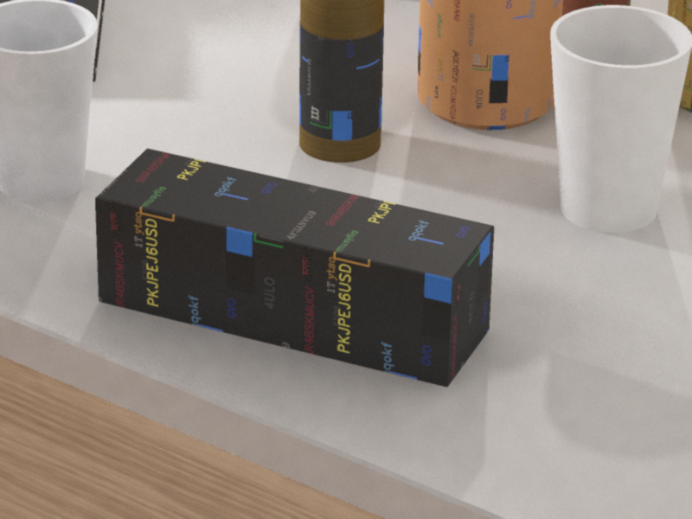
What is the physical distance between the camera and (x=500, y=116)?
5.448 feet

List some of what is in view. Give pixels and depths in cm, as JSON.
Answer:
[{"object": "box", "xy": [296, 265], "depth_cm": 142.8}]

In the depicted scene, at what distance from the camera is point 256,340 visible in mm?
1463

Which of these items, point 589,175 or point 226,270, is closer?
point 226,270

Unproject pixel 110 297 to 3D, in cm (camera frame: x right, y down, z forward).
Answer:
(-12.7, 2.0, 148.8)

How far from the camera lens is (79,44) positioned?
1.537 metres

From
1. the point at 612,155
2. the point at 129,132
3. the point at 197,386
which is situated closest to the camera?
the point at 197,386

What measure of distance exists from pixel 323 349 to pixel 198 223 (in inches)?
3.64

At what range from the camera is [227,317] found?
146.3 centimetres

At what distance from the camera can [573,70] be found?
1.516m

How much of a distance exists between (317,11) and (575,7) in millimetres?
241

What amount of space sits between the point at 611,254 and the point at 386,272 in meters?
0.189

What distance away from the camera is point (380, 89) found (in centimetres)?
162.6

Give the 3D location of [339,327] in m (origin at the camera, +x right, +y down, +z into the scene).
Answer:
(-0.003, 0.035, 1.436)

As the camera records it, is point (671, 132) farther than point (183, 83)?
No

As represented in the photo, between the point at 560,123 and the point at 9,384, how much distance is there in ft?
4.936

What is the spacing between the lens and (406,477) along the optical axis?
1.358 meters

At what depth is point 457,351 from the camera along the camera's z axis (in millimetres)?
1428
